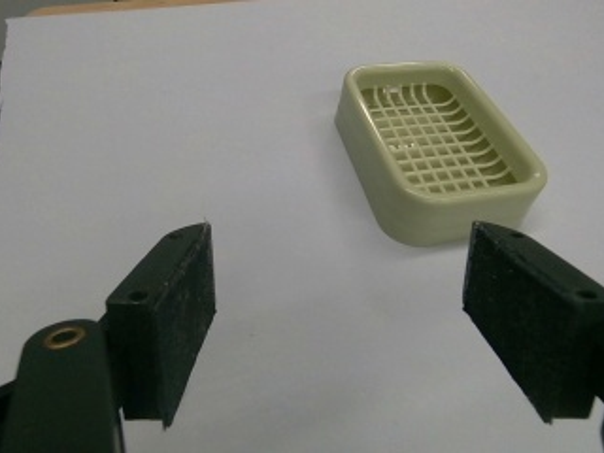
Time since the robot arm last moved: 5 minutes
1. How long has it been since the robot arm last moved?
It has been 5 minutes since the robot arm last moved.
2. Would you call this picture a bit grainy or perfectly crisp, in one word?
Grainy
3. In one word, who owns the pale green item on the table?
Unknown
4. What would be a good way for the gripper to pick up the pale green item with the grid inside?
Grip it gently by its opposite sides.
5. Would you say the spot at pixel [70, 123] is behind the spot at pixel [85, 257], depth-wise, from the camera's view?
yes
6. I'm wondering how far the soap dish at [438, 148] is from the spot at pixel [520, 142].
The distance is about 4.3 cm.
